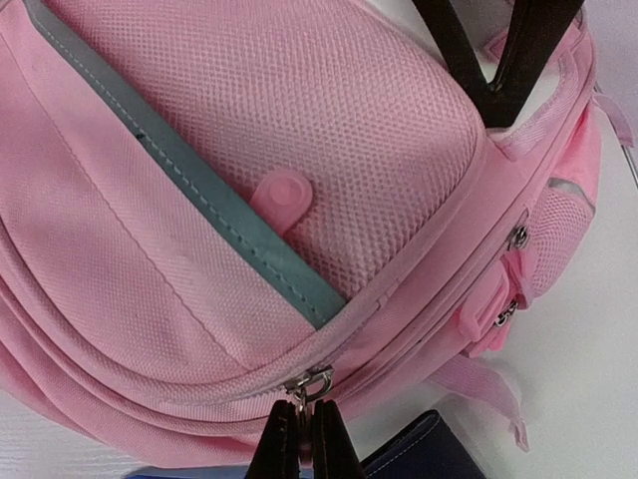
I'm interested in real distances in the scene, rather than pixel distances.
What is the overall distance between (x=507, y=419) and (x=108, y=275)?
262mm

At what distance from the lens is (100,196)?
0.106m

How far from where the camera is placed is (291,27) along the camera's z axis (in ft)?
0.341

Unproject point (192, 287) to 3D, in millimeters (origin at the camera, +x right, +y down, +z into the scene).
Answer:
(-37, 15, 101)

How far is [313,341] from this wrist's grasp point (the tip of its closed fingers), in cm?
2.3

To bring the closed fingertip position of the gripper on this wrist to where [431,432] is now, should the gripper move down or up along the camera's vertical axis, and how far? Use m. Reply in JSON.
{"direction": "down", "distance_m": 0.066}

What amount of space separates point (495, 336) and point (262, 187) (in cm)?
17.4

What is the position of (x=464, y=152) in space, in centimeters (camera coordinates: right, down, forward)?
(4.9, -2.8, 10.2)

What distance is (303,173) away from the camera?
10.3 centimetres

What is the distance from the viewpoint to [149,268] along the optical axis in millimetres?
105

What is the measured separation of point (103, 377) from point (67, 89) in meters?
0.113

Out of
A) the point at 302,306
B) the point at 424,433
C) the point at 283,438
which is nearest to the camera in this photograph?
the point at 283,438

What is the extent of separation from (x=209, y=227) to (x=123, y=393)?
0.251ft

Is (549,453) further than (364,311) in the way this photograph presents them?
Yes

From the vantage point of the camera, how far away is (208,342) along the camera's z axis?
100mm

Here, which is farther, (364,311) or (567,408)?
(567,408)

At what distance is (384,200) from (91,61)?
11.8 cm

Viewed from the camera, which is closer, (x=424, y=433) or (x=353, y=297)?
(x=353, y=297)

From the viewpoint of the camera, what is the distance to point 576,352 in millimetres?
215

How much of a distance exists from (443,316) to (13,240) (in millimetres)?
181

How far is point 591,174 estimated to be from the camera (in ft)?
0.587

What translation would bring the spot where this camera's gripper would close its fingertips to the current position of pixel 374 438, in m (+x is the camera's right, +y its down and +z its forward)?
(0.037, 0.073, 0.094)

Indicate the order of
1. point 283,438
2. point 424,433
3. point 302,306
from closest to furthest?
point 283,438, point 302,306, point 424,433

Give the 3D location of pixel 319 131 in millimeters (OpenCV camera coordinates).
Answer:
(2, -34, 103)

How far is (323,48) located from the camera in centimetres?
10.4

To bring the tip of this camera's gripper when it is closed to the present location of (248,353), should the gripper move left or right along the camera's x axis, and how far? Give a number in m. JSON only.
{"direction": "left", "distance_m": 0.021}

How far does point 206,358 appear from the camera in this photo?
100 millimetres
